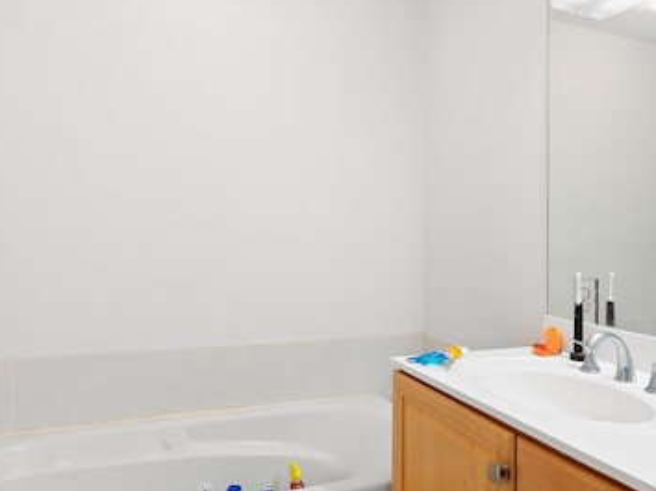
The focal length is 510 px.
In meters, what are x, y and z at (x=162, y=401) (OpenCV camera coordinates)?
(-0.64, 0.60, 1.94)

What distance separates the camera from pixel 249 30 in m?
2.04

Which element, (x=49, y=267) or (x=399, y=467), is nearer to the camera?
(x=399, y=467)

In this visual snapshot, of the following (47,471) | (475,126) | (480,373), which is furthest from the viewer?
(475,126)

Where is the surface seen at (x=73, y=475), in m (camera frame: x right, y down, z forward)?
(-0.87, 0.79, 1.73)

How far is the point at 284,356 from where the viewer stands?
2.13m

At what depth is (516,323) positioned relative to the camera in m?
1.81

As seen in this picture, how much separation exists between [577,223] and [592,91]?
396mm

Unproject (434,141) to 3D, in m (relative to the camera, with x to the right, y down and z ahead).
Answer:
(0.47, -0.46, 2.28)

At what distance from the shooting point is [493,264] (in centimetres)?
193

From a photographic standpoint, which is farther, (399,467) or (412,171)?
(412,171)

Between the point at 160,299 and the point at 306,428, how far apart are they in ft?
2.61

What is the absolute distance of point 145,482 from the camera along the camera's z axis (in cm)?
180

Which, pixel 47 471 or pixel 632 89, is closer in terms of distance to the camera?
pixel 632 89

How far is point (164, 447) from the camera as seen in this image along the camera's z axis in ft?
6.12

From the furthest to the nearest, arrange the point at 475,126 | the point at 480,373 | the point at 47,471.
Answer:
the point at 475,126
the point at 47,471
the point at 480,373

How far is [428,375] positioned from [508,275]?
0.74 m

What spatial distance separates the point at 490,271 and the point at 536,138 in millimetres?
514

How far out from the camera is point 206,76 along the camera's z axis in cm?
198

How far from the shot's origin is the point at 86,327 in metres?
1.83

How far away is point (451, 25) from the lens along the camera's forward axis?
216cm

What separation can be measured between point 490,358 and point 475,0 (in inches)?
54.8

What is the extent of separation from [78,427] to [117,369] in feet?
0.77
